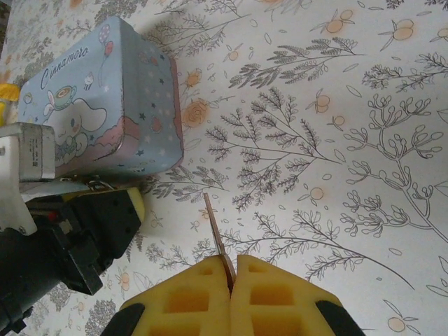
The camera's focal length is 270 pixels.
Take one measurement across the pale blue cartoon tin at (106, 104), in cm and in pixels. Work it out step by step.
Physical span: about 14.3 cm
Edge pixels: (69, 49), (152, 173)
Span in pixels = sqrt((152 - 69)^2 + (173 - 49)^2) = 149 px
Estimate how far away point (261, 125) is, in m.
0.23
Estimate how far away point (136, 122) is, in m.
0.21
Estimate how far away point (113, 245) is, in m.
0.22
